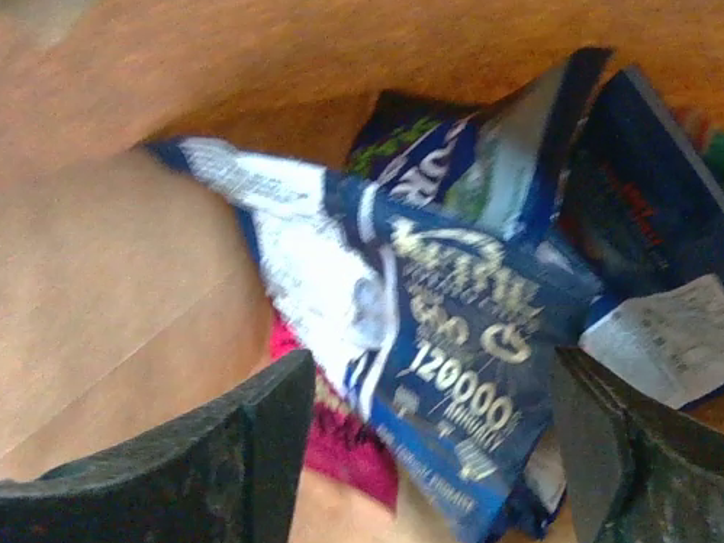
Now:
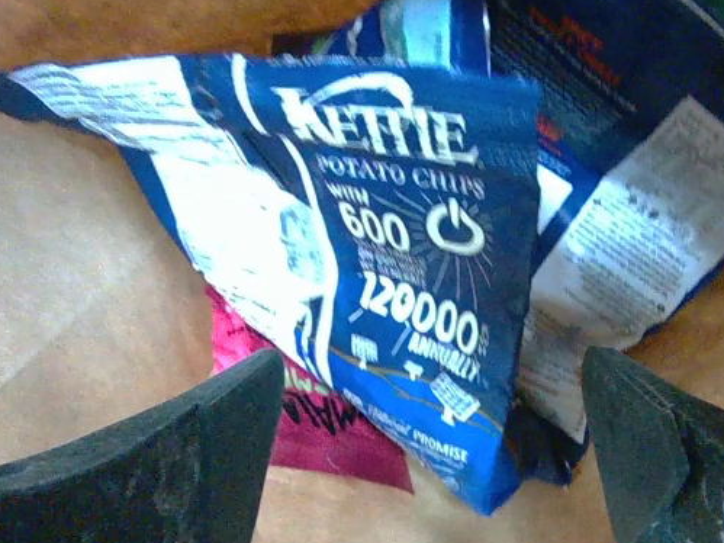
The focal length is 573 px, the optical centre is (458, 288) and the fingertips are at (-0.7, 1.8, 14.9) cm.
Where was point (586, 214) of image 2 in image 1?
[606, 321]
